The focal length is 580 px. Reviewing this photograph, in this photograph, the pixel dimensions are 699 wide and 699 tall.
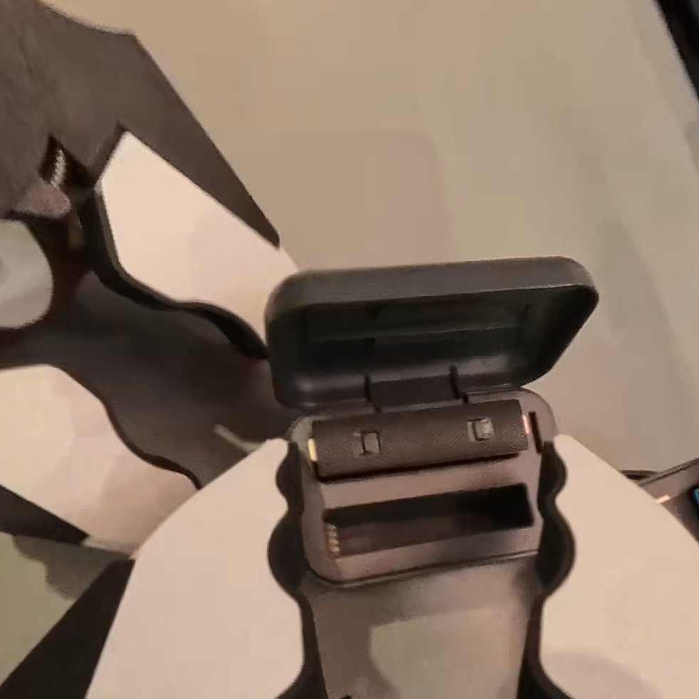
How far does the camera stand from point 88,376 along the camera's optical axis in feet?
0.67

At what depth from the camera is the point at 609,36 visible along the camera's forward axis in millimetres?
291

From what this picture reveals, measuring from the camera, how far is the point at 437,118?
263 mm

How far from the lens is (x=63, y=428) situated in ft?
0.43

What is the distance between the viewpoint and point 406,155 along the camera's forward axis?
9.98 inches

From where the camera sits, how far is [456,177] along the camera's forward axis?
0.825ft

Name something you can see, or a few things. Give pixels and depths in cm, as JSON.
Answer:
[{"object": "open charger", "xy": [423, 526], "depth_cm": 14.7}]

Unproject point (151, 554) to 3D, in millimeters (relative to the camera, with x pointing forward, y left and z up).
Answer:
(91, 31, -34)

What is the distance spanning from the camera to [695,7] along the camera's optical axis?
30.3cm

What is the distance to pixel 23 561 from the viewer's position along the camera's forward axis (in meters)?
0.18
